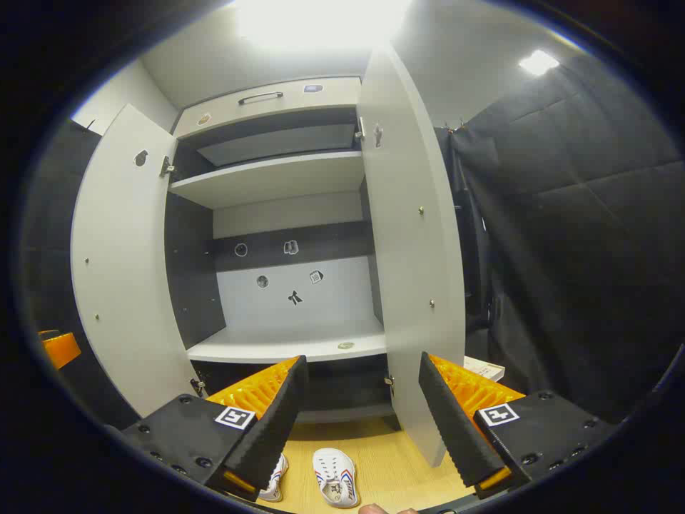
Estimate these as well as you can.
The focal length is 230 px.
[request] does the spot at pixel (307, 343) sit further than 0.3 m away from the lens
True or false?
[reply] true
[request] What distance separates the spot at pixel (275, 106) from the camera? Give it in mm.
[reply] I'd say 419 mm.
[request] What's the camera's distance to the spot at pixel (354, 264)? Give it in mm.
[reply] Roughly 706 mm from the viewpoint.
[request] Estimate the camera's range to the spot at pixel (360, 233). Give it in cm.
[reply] It's about 71.1 cm away.
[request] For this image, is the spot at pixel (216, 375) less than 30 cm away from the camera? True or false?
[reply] false
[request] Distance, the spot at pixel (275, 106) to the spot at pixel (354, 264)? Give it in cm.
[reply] Around 56.4 cm.
